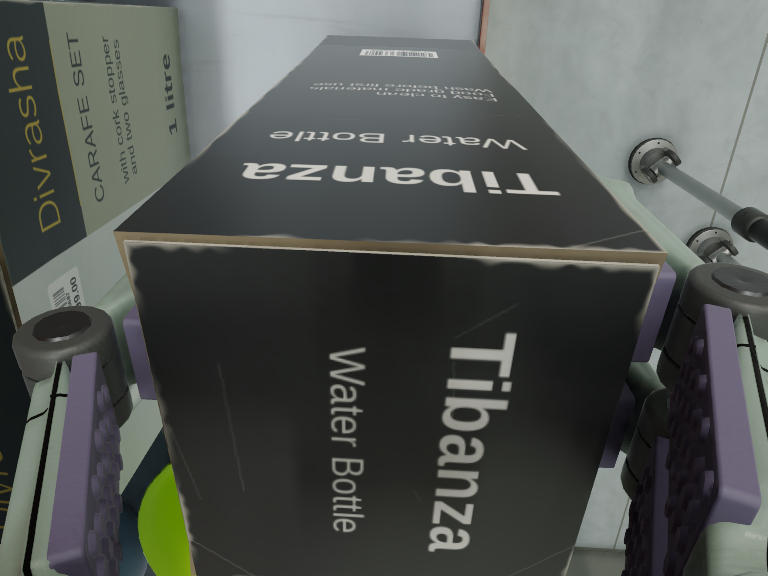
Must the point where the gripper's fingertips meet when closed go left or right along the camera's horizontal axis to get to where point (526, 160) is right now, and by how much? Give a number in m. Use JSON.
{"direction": "right", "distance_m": 0.029}

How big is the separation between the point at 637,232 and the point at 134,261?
77mm

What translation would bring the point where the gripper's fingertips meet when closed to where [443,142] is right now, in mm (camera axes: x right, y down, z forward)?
(12, -31, -2)

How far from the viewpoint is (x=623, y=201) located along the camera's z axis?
0.12 metres

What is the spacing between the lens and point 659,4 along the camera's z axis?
42.23 inches

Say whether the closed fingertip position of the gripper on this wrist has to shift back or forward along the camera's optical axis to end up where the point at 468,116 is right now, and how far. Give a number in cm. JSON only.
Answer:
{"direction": "forward", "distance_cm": 2.1}

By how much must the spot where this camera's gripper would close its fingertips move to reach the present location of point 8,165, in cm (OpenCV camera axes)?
(-13.8, -4.3, 7.6)

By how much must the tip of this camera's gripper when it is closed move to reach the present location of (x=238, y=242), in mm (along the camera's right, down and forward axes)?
(-23, -5, -47)

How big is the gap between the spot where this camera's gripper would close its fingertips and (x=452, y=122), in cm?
4.6

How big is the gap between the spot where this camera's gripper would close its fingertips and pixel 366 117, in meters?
0.05

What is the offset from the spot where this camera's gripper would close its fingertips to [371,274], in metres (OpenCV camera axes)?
(-0.003, 0.000, -0.047)

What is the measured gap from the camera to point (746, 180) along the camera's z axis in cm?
120.7

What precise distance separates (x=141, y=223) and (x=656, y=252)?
0.251ft

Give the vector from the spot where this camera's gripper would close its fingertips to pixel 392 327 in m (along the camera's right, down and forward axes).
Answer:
(0.000, 0.008, -0.043)

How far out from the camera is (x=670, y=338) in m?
0.09

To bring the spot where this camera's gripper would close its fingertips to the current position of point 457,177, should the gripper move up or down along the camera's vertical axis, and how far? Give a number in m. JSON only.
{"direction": "up", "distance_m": 0.019}

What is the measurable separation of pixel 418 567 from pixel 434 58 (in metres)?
0.21

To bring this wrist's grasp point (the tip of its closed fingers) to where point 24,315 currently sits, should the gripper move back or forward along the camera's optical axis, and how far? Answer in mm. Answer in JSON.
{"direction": "forward", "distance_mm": 89}

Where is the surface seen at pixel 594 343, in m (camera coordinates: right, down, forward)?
(0.033, 0.009, 0.088)

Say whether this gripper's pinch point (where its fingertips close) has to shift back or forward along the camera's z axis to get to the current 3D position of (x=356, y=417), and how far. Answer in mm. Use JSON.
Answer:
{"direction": "back", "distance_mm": 33}
